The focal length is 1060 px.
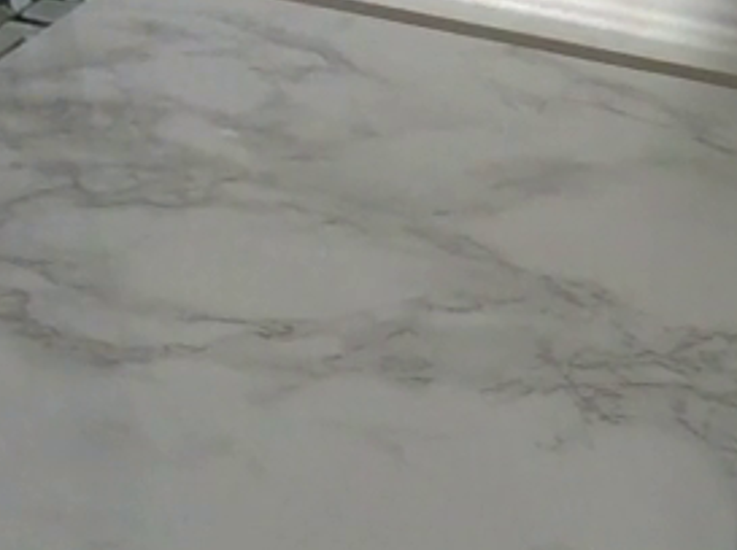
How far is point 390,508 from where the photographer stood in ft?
0.79

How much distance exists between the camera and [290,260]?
1.062 feet

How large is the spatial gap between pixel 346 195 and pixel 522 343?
0.295 feet

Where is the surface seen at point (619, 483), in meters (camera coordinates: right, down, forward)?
(0.061, 0.051, 0.250)

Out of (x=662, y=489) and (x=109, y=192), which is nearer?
(x=662, y=489)

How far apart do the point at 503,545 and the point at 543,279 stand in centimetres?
10.8

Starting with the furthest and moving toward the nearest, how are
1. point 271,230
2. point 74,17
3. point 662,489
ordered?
point 74,17
point 271,230
point 662,489

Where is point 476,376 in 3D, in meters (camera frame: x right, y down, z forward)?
(0.029, 0.027, 0.282)

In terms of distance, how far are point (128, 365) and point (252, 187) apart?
0.311ft

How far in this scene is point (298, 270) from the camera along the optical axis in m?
0.32

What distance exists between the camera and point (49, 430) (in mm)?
260

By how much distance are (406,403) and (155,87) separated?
0.19 metres

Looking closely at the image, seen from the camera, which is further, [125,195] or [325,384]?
[125,195]

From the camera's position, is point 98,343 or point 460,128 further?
point 460,128

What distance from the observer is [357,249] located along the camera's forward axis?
329 mm

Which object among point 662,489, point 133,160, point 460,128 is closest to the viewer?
point 662,489

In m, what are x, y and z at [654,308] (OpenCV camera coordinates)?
(0.086, 0.010, 0.310)

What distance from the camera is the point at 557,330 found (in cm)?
30.0

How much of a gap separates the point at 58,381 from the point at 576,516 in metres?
0.13

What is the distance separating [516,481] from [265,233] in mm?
124

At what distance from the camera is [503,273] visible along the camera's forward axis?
12.67 inches

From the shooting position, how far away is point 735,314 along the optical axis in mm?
309

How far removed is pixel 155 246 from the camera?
32.6cm
